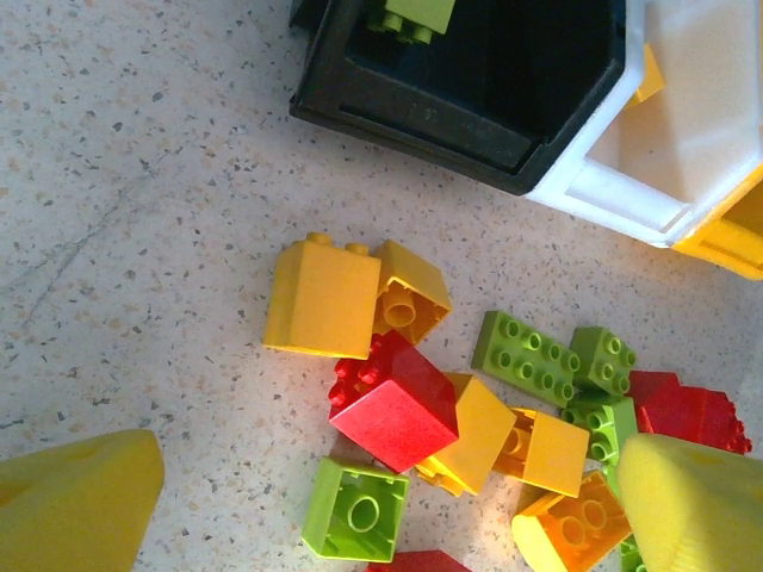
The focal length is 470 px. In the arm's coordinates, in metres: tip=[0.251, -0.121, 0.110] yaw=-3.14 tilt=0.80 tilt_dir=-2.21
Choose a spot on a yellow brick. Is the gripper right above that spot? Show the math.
Yellow brick: pixel (324, 286)
Spot straight below the gripper: (252, 404)
Offset right in the image ≈ 0.015 m
Offset up in the image ≈ 0.043 m
Image right, in the arm's axes = (cos(yaw), sin(yaw)) = (cos(-3.14), sin(-3.14)) = (-1.000, -0.002)
Image up, in the arm's axes = (-sin(yaw), cos(yaw)) = (0.002, -1.000)
Move = offset right * image right + offset up * image up = 0.015 * (-1.000, -0.002) + 0.043 * (0.002, -1.000) = (-0.015, -0.043) m
Target = tip + move = (0.251, -0.121) + (-0.015, -0.043) = (0.236, -0.164) m
Length of the move = sqrt((-0.015)^2 + (-0.043)^2) = 0.046 m
Lined up (within 0.02 m)? 0.046 >= 0.02, so no
